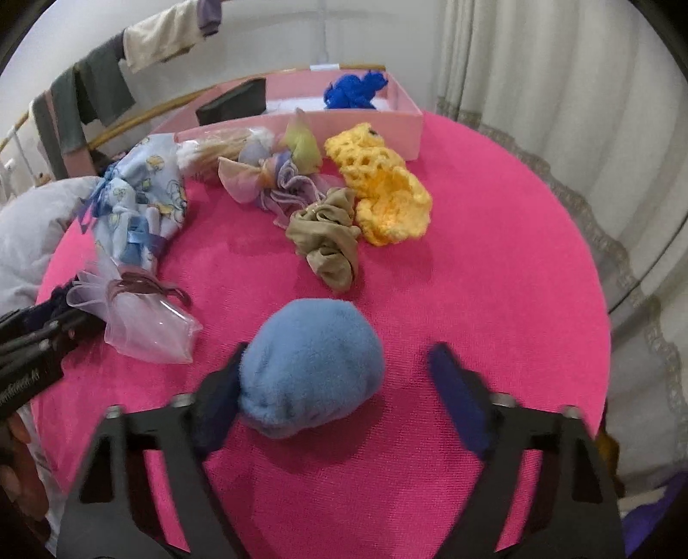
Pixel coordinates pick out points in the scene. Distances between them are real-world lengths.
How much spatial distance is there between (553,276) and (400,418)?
0.143 m

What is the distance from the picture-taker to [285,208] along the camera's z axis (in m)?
0.156

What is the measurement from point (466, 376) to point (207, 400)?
0.289ft

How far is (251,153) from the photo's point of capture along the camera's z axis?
0.464 feet

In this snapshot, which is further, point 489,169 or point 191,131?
point 489,169

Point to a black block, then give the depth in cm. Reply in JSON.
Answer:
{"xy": [231, 103], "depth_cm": 23.0}

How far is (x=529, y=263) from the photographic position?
0.149 meters

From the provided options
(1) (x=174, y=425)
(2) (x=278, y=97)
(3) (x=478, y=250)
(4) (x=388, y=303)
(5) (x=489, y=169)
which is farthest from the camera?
(2) (x=278, y=97)

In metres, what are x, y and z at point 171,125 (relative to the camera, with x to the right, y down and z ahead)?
(-0.210, -0.188, 0.240)

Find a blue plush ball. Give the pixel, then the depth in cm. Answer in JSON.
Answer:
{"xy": [311, 379], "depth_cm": 7.9}

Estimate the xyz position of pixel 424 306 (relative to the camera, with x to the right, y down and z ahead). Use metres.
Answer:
(0.043, 0.015, 0.132)

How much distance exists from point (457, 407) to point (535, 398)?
64 mm

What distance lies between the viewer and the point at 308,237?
11.9 centimetres

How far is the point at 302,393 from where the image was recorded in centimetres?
7.7

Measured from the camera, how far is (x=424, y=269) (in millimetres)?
145

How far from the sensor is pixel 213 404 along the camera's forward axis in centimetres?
7.0

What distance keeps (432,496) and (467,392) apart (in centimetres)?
5.3

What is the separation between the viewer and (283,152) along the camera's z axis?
0.142 meters

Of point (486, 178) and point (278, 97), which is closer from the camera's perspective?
point (486, 178)
